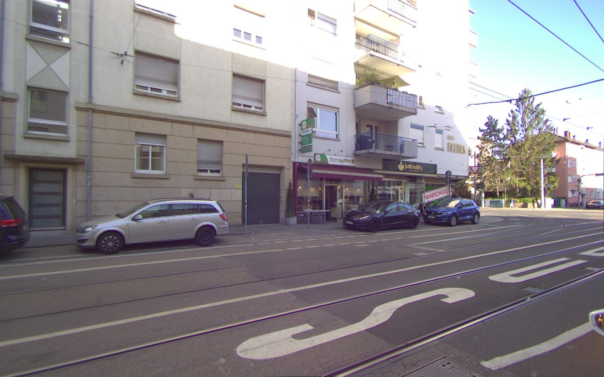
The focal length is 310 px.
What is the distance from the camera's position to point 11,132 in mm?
10527

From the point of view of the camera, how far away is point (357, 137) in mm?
18723

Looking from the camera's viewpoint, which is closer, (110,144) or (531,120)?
(110,144)

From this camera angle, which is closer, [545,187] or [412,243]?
[412,243]

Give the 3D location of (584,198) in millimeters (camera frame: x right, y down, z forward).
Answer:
(57873, 1504, 64084)

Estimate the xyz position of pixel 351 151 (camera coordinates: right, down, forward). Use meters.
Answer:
(2.91, -2.30, 18.98)

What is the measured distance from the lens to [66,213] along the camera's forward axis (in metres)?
11.3

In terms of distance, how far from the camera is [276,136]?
16.2 meters

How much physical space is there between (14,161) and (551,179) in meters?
65.6

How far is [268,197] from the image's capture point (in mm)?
16352

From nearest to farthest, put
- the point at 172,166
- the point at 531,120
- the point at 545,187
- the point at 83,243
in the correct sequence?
the point at 83,243 < the point at 172,166 < the point at 531,120 < the point at 545,187

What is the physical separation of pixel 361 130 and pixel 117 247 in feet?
53.3

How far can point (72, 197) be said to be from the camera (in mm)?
11470

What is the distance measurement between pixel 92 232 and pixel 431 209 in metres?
16.4

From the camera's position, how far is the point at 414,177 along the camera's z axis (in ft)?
77.2

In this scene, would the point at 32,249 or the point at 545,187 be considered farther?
the point at 545,187

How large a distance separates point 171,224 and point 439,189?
76.2 ft

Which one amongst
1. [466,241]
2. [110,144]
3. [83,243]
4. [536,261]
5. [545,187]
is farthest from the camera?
[545,187]

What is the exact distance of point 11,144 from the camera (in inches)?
414

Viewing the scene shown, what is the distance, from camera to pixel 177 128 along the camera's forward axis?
13474mm

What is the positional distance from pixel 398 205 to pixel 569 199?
205ft

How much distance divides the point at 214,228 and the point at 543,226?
1549cm

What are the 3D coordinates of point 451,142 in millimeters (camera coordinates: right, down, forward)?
(12004, -3779, 25179)
